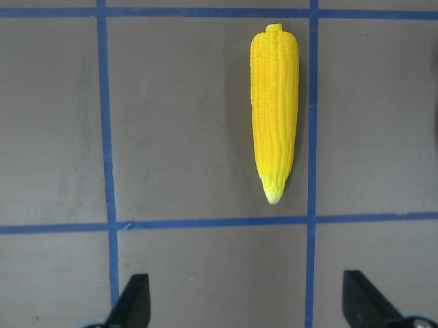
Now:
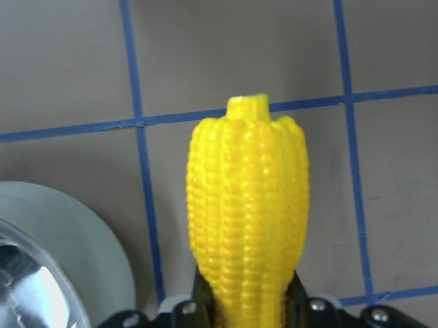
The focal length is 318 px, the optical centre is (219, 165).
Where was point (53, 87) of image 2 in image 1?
out of view
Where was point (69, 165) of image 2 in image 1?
out of view
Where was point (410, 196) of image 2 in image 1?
[162, 125]
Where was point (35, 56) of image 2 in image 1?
out of view
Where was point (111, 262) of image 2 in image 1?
out of view
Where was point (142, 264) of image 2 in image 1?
out of view
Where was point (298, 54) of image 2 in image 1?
out of view
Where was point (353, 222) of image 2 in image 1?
[99, 144]
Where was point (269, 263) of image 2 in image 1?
moved
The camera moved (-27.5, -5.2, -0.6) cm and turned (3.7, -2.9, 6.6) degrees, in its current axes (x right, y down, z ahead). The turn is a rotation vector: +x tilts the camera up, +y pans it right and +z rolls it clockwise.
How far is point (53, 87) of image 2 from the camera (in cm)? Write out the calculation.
In image 1: out of view, so can't triangulate
Depth ≈ 35.6 cm
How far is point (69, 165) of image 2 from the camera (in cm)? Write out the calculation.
In image 1: out of view, so can't triangulate
Depth ≈ 36.0 cm
